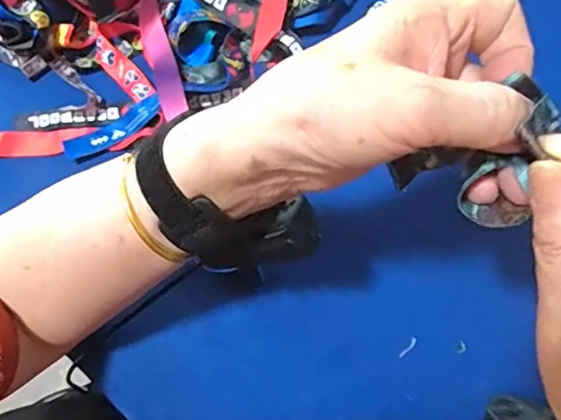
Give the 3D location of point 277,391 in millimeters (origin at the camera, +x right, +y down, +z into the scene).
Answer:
(-4, 132, 401)

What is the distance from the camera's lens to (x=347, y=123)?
0.21 meters

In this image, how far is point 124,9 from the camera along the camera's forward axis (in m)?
0.45

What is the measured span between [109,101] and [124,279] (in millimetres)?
211

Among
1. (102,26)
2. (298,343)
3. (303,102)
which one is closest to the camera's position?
(303,102)

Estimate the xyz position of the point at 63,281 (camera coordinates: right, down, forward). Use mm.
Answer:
(-125, 41, 304)

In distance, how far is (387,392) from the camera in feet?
1.32

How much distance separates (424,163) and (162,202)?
0.12 m

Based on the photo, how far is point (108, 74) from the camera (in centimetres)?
45.1

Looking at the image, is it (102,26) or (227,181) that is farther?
(102,26)

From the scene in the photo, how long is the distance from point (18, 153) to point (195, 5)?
0.19 m

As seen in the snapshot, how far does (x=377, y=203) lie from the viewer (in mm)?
415

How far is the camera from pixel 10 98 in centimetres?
45.0

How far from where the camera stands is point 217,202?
257 millimetres

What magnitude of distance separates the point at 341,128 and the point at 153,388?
27.3 cm

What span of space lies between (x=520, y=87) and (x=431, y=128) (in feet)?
0.17

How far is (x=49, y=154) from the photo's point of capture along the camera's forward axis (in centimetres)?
42.7

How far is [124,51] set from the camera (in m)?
0.46

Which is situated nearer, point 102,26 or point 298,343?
point 298,343

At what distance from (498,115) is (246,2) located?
293 millimetres

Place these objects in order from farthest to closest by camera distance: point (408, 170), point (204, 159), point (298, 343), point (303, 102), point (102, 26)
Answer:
1. point (102, 26)
2. point (298, 343)
3. point (408, 170)
4. point (204, 159)
5. point (303, 102)

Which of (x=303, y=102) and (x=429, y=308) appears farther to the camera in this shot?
(x=429, y=308)

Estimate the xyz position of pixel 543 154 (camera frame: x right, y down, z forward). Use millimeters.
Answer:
(95, -21, 210)
